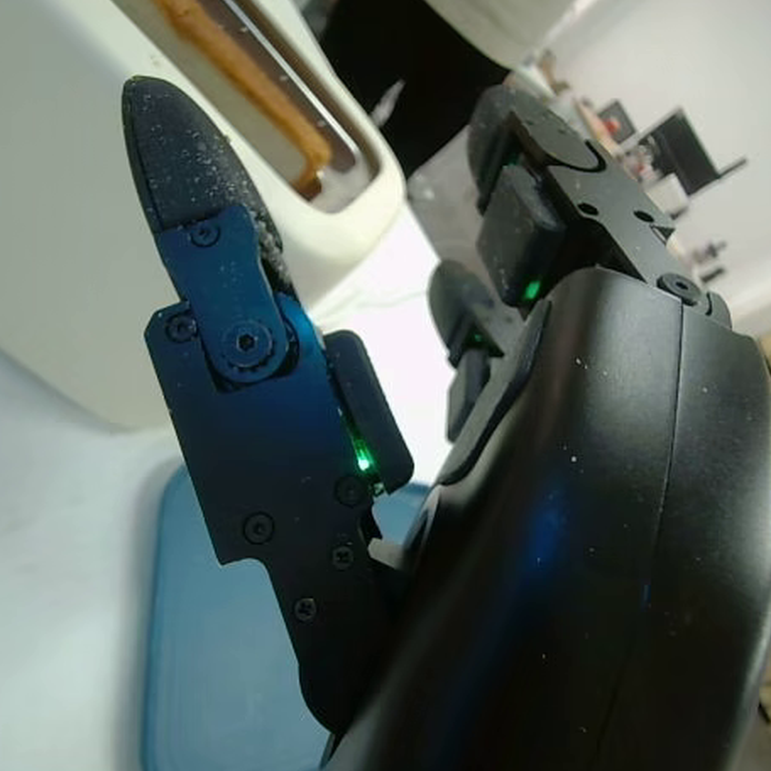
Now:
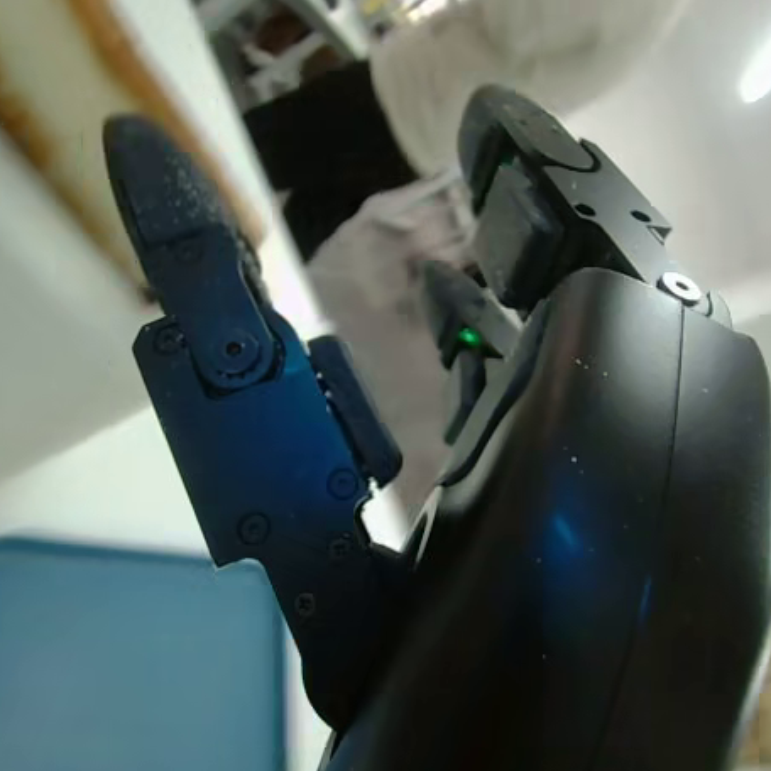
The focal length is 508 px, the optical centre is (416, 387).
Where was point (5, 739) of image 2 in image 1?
[213, 631]
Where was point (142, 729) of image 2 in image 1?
hidden
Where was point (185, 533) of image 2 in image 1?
hidden
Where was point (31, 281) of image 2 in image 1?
hidden
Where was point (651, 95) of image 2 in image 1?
out of view
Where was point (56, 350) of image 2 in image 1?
hidden
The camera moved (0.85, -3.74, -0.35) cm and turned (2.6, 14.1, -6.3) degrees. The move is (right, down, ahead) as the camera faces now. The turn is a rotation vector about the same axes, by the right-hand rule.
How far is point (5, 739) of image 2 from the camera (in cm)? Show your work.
In image 1: (213, 631)
Lens distortion: too large to triangulate
Estimated depth ≈ 21.2 cm
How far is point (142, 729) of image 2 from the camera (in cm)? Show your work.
In image 1: hidden, so can't triangulate
Estimated depth ≈ 26.2 cm
